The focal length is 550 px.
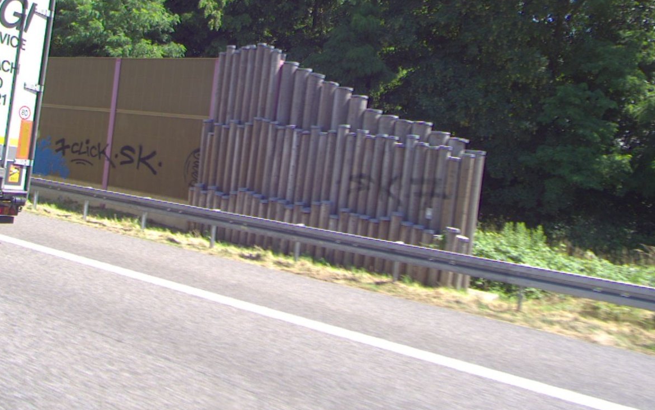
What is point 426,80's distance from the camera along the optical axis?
23.4 meters

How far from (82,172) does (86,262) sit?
11.0m

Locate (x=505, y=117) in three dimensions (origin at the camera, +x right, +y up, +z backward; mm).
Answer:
(7133, 3427, -23233)

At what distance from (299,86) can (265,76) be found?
101 cm

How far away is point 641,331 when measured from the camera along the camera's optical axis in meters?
8.36

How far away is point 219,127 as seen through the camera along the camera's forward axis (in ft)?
47.7

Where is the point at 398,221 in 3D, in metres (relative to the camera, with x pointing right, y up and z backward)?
(1.50, -0.34, -12.20)

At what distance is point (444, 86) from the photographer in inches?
930

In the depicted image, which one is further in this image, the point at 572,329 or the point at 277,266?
the point at 277,266

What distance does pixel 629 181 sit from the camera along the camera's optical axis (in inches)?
923

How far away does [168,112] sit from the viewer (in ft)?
52.2

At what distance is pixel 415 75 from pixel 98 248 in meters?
17.6

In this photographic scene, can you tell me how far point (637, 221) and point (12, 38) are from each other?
81.0 feet

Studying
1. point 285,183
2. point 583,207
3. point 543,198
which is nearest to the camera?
point 285,183

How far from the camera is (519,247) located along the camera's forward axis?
16421 mm

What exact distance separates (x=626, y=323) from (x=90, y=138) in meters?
15.2

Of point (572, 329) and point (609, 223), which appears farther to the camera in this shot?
point (609, 223)

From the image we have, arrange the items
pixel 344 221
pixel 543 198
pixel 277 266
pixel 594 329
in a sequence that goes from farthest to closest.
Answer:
pixel 543 198
pixel 344 221
pixel 277 266
pixel 594 329

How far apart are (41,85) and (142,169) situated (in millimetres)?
9543

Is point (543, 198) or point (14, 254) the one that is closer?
point (14, 254)

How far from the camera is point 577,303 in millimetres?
10082

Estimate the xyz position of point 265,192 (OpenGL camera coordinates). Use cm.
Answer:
(-159, 32, -1396)

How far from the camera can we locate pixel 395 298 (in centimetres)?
862
